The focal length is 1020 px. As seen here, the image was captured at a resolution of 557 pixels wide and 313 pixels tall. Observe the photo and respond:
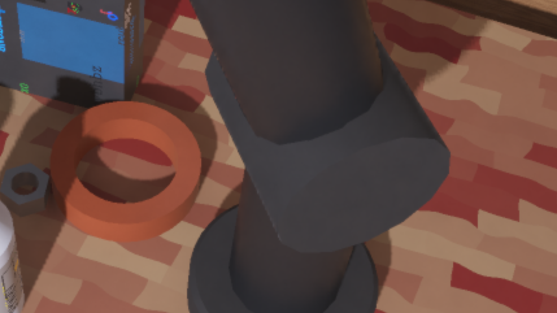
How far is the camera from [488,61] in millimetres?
868

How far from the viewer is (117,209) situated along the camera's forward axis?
70.8 centimetres

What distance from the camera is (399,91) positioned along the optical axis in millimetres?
517

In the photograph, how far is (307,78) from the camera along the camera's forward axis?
449 millimetres

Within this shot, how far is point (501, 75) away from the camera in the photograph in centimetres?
86.0

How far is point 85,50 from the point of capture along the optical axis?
73.2 centimetres

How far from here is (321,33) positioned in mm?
427
